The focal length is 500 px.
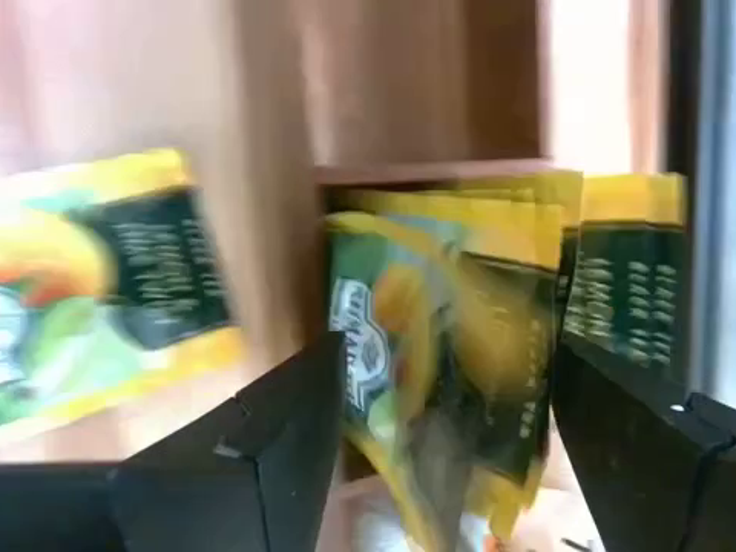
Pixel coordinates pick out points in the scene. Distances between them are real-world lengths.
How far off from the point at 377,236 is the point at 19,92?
0.336 feet

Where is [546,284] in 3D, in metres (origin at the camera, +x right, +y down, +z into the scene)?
(0.034, 0.002, 0.092)

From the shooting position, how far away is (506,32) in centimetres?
16.9

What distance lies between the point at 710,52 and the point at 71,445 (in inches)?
11.01

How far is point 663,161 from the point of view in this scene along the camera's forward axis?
215 millimetres

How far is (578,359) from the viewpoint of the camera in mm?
87

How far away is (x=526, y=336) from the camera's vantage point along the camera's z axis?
3.75 inches

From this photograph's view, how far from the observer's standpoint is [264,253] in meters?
0.165

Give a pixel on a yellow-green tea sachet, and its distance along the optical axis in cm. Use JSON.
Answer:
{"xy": [443, 376], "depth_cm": 10.7}

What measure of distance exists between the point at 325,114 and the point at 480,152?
57 mm

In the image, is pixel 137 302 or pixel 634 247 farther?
pixel 137 302

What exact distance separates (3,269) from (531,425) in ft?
0.458

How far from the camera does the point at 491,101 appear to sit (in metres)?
0.174

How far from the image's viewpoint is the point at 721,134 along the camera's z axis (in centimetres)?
21.0

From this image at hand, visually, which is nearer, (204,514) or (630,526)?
(204,514)

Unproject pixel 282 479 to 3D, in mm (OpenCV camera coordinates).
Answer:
(-11, 27, 68)

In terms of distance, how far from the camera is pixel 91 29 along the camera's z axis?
140 millimetres

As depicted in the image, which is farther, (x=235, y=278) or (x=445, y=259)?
(x=235, y=278)
